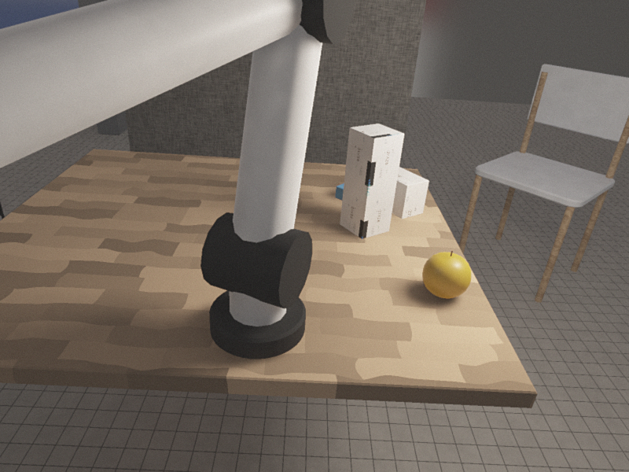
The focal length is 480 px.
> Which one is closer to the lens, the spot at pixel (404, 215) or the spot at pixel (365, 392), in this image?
the spot at pixel (365, 392)
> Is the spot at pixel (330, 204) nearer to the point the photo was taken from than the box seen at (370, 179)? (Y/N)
N
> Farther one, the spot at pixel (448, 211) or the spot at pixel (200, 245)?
the spot at pixel (448, 211)
